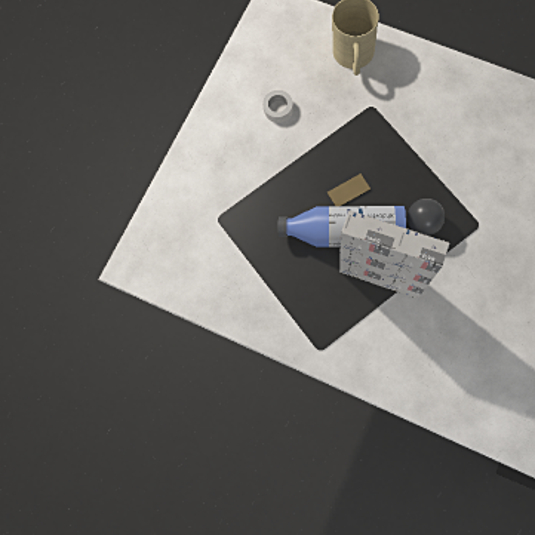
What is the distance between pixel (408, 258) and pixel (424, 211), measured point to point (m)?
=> 0.18 metres
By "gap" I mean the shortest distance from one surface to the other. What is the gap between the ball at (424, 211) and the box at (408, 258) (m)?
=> 0.06 metres
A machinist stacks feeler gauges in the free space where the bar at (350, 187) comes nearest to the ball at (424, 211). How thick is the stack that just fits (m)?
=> 0.07 metres
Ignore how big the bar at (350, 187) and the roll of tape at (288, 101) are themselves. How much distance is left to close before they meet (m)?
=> 0.15 metres
